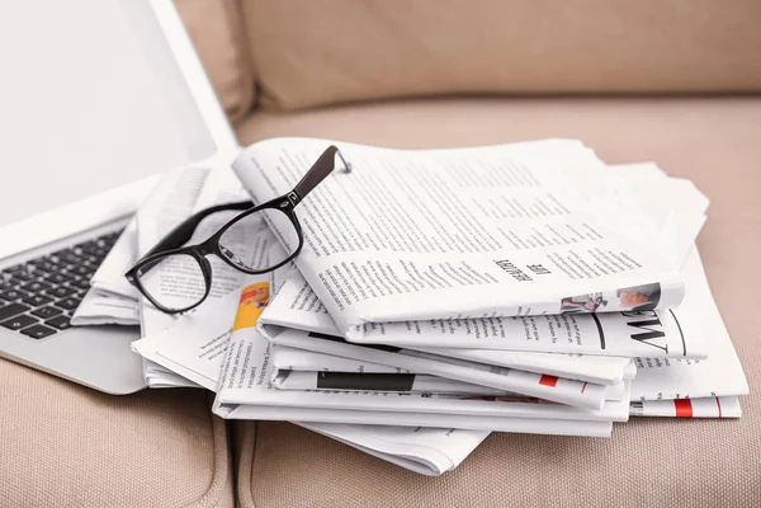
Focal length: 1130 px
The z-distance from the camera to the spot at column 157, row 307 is 0.691 metres.
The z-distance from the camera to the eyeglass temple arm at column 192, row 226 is 0.756 metres.
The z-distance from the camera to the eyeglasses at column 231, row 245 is 0.758 metres.
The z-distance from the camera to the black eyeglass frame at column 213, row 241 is 0.699 metres.
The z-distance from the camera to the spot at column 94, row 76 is 0.896 metres.
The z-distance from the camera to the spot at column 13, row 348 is 0.684 metres.
